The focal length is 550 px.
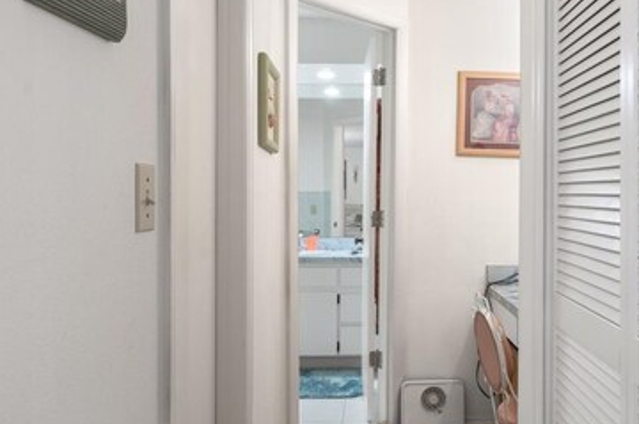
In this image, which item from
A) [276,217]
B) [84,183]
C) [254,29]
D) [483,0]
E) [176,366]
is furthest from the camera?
[483,0]

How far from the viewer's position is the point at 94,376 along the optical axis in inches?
33.8

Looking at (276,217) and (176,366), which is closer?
(176,366)

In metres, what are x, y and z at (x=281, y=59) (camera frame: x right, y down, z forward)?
(-0.15, -0.65, 2.39)

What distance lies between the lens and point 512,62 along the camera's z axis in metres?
2.89

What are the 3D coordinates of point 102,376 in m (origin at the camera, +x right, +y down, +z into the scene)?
(-0.31, 0.24, 0.88)

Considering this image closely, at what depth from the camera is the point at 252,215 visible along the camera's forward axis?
1.80m

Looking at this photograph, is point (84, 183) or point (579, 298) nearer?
point (84, 183)

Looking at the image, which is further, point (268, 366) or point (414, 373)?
point (414, 373)

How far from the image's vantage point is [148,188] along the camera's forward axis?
1.03m

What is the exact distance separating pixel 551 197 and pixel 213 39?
1.09 metres

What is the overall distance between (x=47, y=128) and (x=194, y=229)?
0.82 metres

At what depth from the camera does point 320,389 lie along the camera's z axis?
3.61m

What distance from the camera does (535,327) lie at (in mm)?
1444

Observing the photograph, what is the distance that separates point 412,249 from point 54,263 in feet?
7.67

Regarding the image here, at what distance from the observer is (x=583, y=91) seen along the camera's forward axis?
47.9 inches

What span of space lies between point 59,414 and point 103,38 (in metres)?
0.52

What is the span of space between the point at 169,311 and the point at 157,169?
0.27 m

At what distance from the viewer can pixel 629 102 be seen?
0.95 metres

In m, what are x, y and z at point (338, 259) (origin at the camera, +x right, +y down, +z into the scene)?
(0.14, 0.33, 3.87)

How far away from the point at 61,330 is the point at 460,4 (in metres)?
2.70

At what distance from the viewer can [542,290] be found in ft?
4.64

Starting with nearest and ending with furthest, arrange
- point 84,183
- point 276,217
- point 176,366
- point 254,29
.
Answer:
point 84,183
point 176,366
point 254,29
point 276,217
